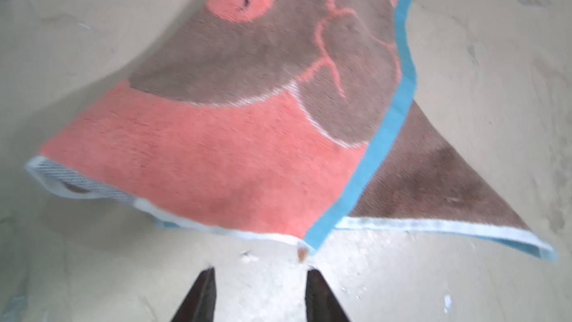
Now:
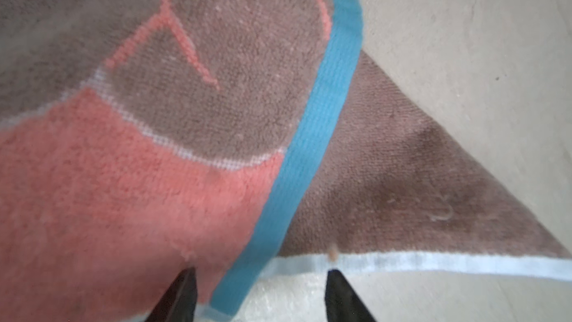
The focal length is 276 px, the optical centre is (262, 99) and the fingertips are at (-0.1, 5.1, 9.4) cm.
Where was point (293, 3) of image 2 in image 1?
[383, 60]
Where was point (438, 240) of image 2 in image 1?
[452, 213]
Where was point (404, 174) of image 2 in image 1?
[429, 174]
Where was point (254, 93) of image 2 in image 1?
[360, 106]
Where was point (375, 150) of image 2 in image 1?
[410, 157]
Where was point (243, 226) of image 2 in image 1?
[340, 185]
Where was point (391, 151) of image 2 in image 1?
[421, 160]
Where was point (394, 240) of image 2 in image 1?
[424, 211]
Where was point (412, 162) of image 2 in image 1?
[434, 167]
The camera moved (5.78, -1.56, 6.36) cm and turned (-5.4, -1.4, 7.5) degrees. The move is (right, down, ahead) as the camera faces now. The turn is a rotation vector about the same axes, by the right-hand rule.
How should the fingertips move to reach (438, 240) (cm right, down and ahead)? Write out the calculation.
In image 1: (452, 213)
Lens distortion: small
Without the rotation = (452, 213) rotated by (5.4, 1.4, -7.5) degrees = (468, 160)
Disparity in y = 160 - 240 = -80 px
Pixels from centre = 160 - 99 = 61 px
Depth = (focal length × move down - pixels from centre × move ahead) / disparity = (276 × (-1.56) - 61 × 6.36) / (-80) = (-430.56 - 387.96) / (-80) = -818.52 / (-80) = 10.2 cm
Right of the camera ≈ 6.6 cm
Down from the camera ≈ 4.9 cm
Offset = (right, down, depth) - fingertips = (6.6, 4.9, 10.2) - (-0.1, 5.1, 9.4) = (6.7, -0.2, 0.8) cm
Between the fingers? no
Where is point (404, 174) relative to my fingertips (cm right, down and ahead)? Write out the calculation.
In image 1: (429, 174)
Lens distortion: small
Without the rotation = (429, 174) rotated by (5.4, 1.4, -7.5) degrees = (442, 125)
Disparity in y = 125 - 174 = -49 px
Pixels from centre = 125 - 99 = 26 px
Depth = (focal length × move down - pixels from centre × move ahead) / disparity = (276 × (-1.56) - 26 × 6.36) / (-49) = (-430.56 - 165.36) / (-49) = -595.92 / (-49) = 12.2 cm
Right of the camera ≈ 6.3 cm
Down from the camera ≈ 3.1 cm
Offset = (right, down, depth) - fingertips = (6.3, 3.1, 12.2) - (-0.1, 5.1, 9.4) = (6.4, -2.0, 2.8) cm
Between the fingers? no
